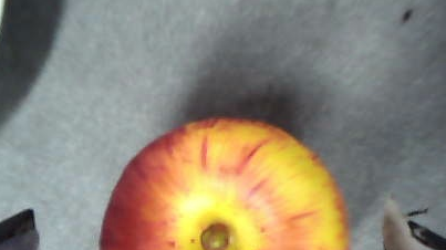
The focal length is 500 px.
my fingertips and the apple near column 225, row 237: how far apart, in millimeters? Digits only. 5
